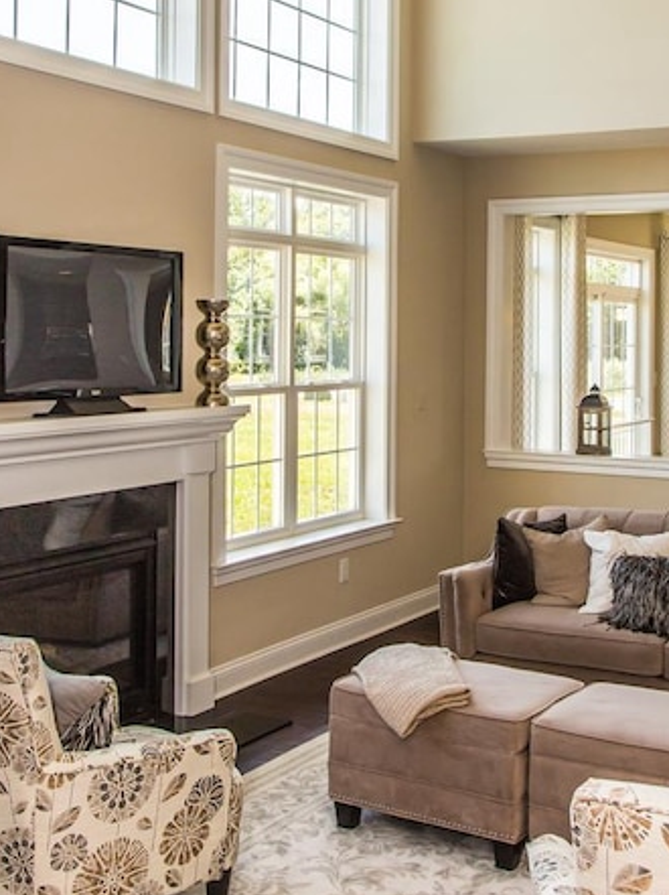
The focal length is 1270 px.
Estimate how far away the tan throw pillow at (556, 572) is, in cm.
559.0
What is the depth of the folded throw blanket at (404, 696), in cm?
393.6
